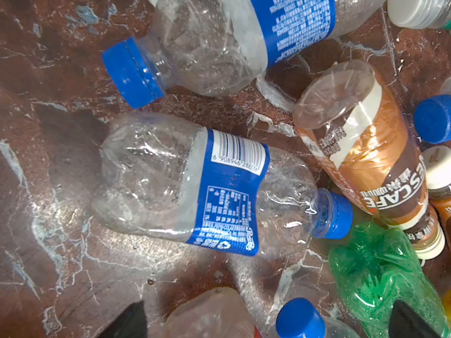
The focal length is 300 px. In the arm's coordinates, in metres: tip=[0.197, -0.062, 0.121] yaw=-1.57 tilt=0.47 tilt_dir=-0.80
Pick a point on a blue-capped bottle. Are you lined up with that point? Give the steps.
Blue-capped bottle: at (249, 7)
Going straight down, the gripper lands at: (221, 237)
Error right in the image ≈ 0.013 m
Error up in the image ≈ 0.105 m
Image right, in the arm's axes = (cos(yaw), sin(yaw)) = (cos(-1.57), sin(-1.57)) = (0.001, -1.000)
Image up, in the arm's axes = (-sin(yaw), cos(yaw)) = (1.000, 0.001)
Move = error right * image right + error up * image up = 0.013 * (0.001, -1.000) + 0.105 * (1.000, 0.001) = (0.105, -0.013) m
New position = tip + move = (0.197, -0.062) + (0.105, -0.013) = (0.302, -0.075) m
Length of the move = sqrt(0.105^2 + (-0.013)^2) = 0.106 m
Lined up (within 0.02 m)? 0.106 >= 0.02, so no
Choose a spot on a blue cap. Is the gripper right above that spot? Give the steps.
Blue cap: at (302, 329)
Going straight down, the gripper lands at: (221, 237)
Error right in the image ≈ 0.054 m
Error up in the image ≈ -0.071 m
Image right, in the arm's axes = (cos(yaw), sin(yaw)) = (cos(-1.57), sin(-1.57)) = (0.001, -1.000)
Image up, in the arm's axes = (-sin(yaw), cos(yaw)) = (1.000, 0.001)
Move = error right * image right + error up * image up = 0.054 * (0.001, -1.000) + (-0.071) * (1.000, 0.001) = (-0.071, -0.054) m
New position = tip + move = (0.197, -0.062) + (-0.071, -0.054) = (0.126, -0.116) m
Length of the move = sqrt((-0.071)^2 + (-0.054)^2) = 0.089 m
Lined up (within 0.02 m)? 0.089 >= 0.02, so no
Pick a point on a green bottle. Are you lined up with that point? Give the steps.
Green bottle: at (376, 267)
Going straight down, the gripper lands at: (221, 237)
Error right in the image ≈ 0.099 m
Error up in the image ≈ -0.033 m
Image right, in the arm's axes = (cos(yaw), sin(yaw)) = (cos(-1.57), sin(-1.57)) = (0.001, -1.000)
Image up, in the arm's axes = (-sin(yaw), cos(yaw)) = (1.000, 0.001)
Move = error right * image right + error up * image up = 0.099 * (0.001, -1.000) + (-0.033) * (1.000, 0.001) = (-0.033, -0.099) m
New position = tip + move = (0.197, -0.062) + (-0.033, -0.099) = (0.164, -0.161) m
Length of the move = sqrt((-0.033)^2 + (-0.099)^2) = 0.104 m
Lined up (within 0.02 m)? 0.104 >= 0.02, so no
